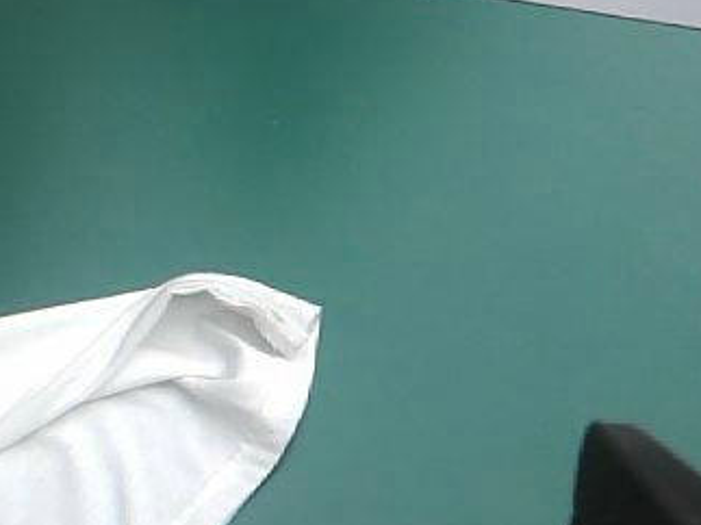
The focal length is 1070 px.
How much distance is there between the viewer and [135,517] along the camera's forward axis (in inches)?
19.01

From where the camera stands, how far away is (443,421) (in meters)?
0.540

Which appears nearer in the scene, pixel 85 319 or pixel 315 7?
pixel 85 319

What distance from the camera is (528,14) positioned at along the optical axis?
712 millimetres

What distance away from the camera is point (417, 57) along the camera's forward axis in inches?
26.57

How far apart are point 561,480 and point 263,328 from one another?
6.38 inches

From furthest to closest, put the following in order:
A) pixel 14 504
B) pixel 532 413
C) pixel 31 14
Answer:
pixel 31 14 > pixel 532 413 > pixel 14 504

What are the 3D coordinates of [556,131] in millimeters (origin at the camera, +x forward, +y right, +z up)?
(658, 124, 80)

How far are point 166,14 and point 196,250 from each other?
0.180m

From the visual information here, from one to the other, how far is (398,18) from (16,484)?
0.381m

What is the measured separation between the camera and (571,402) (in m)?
0.557

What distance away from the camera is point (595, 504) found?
0.385 feet

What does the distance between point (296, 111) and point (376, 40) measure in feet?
0.273

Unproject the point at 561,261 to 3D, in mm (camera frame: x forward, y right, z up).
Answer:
(605, 116, 1)

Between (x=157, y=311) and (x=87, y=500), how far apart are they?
102 mm

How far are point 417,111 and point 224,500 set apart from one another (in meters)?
0.271

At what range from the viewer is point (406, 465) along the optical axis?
524 millimetres

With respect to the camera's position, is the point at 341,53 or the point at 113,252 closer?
the point at 113,252

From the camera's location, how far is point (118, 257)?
1.839 feet

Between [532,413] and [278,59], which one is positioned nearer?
[532,413]

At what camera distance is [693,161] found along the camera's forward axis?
2.169 feet

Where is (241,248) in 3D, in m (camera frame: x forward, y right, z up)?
(0.577, -0.059, 0.008)

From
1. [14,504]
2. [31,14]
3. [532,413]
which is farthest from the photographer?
[31,14]
